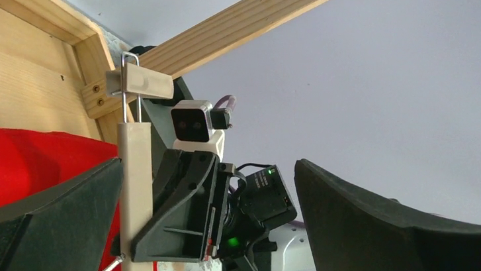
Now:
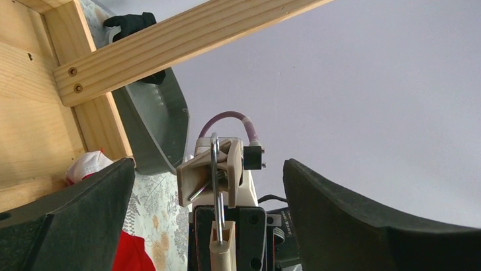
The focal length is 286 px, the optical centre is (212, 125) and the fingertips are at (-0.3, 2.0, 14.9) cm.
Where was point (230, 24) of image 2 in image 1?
[223, 36]
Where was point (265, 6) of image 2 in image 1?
[252, 19]
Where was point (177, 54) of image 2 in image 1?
[181, 66]
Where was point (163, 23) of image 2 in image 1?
[168, 42]
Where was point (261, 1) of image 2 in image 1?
[248, 15]
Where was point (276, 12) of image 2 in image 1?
[261, 23]
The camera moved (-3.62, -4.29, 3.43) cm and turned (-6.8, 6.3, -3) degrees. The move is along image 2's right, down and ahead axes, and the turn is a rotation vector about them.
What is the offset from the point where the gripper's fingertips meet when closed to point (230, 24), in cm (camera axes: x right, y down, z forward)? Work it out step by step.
In image 1: (223, 36)
Lens distortion: small
With the camera's turn undone = (223, 36) rotated by (6.8, -6.3, 3) degrees = (197, -3)
Parallax in x = 197 - 230 = -33 px
Pixels from centre = 197 - 212 = -15 px
Depth = (focal length * move right - pixels from centre * move ahead) / parallax = (286 * (-3.62) - (-15) * 3.43) / (-33) = (-1035.32 - (-51.45)) / (-33) = -983.87 / (-33) = 29.8 cm
Right of the camera = (x - centre x) * depth / focal length = (230 - 212) * 29.8 / 286 = 1.9 cm
Down from the camera = (y - centre y) * depth / focal length = (24 - 125) * 29.8 / 286 = -10.5 cm
From the fingertips = (right, down, depth) - fingertips = (1.9, -10.5, 29.8) - (-0.3, 2.0, 14.9) = (2.2, -12.5, 14.9) cm
If I closed now, would that point be between the fingertips? no
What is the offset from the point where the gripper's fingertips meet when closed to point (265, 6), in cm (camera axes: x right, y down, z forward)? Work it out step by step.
In image 1: (252, 19)
Lens distortion: small
With the camera's turn undone = (252, 19) rotated by (6.8, -6.3, 3) degrees = (228, -19)
Parallax in x = 228 - 265 = -37 px
Pixels from centre = 228 - 212 = 16 px
Depth = (focal length * move right - pixels from centre * move ahead) / parallax = (286 * (-3.62) - 16 * 3.43) / (-37) = (-1035.32 - 54.88) / (-37) = -1090.2 / (-37) = 29.5 cm
Right of the camera = (x - centre x) * depth / focal length = (265 - 212) * 29.5 / 286 = 5.5 cm
Down from the camera = (y - centre y) * depth / focal length = (6 - 125) * 29.5 / 286 = -12.3 cm
From the fingertips = (right, down, depth) - fingertips = (5.5, -12.3, 29.5) - (-0.3, 2.0, 14.9) = (5.8, -14.3, 14.6) cm
If I closed now, would that point be between the fingertips? no
